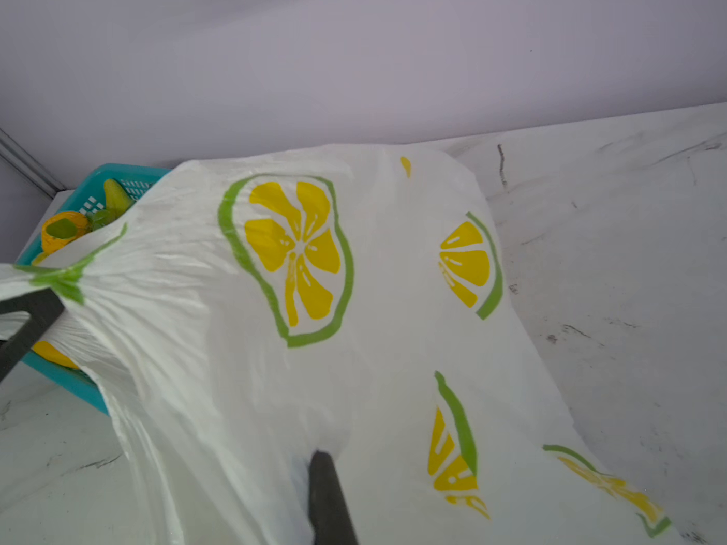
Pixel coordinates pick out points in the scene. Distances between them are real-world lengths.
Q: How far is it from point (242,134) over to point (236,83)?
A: 8.2 cm
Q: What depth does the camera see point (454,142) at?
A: 50.0 cm
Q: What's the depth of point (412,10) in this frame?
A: 39.8 cm
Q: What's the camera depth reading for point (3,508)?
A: 33.9 cm
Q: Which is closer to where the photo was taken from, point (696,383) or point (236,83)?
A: Point (696,383)
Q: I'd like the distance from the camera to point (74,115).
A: 51.8 cm
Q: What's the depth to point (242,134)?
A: 53.7 cm
